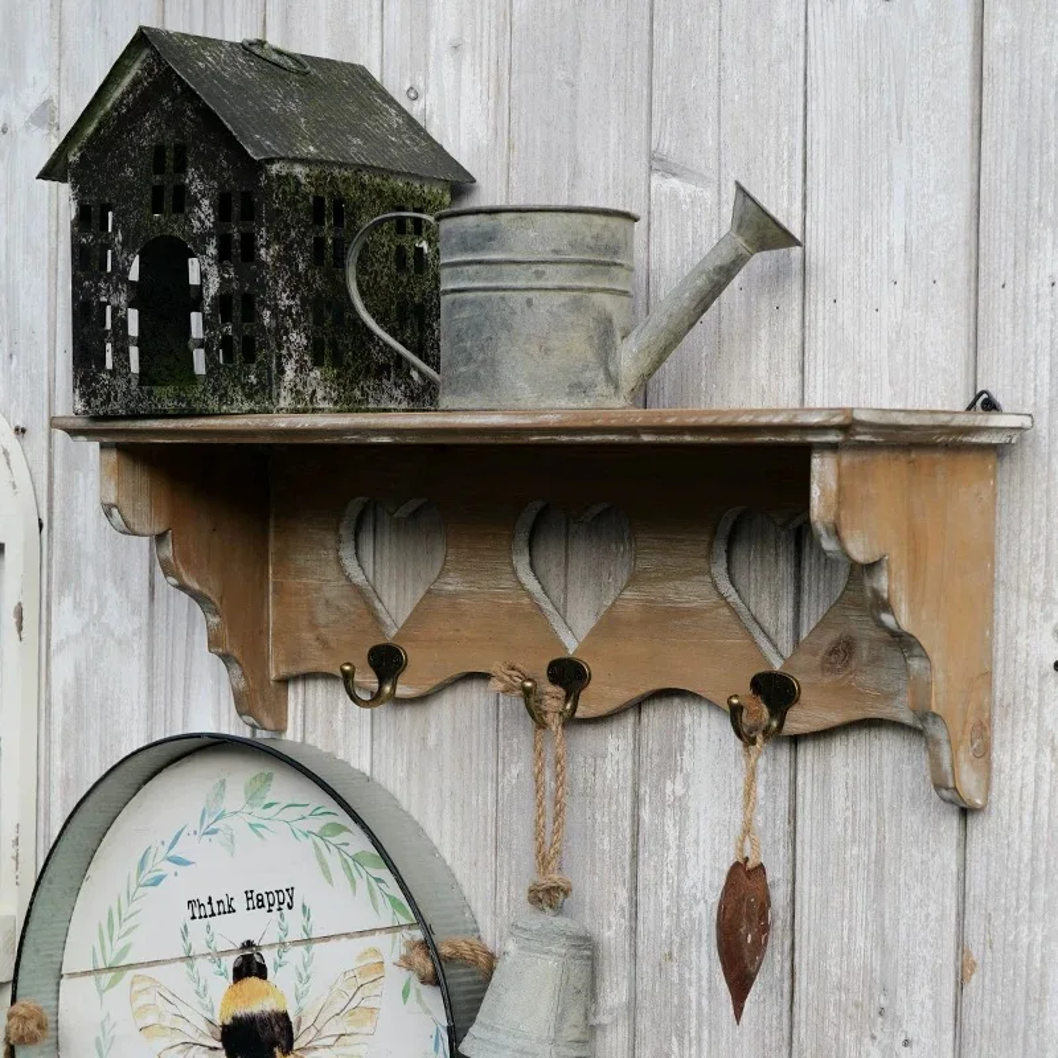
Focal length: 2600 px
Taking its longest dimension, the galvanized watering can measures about 0.24 meters.
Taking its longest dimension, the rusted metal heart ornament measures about 0.09 meters.
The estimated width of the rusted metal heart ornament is 0.03 meters.
